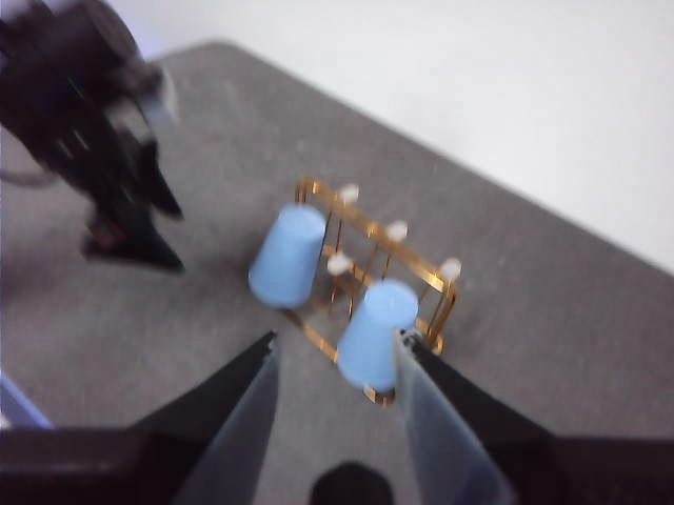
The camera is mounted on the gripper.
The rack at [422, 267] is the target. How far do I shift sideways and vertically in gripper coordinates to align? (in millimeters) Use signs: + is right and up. [79, -120]
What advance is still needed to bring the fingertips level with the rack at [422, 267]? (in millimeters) 342
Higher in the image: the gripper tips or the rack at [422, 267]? the rack at [422, 267]
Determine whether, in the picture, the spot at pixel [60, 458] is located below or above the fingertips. below
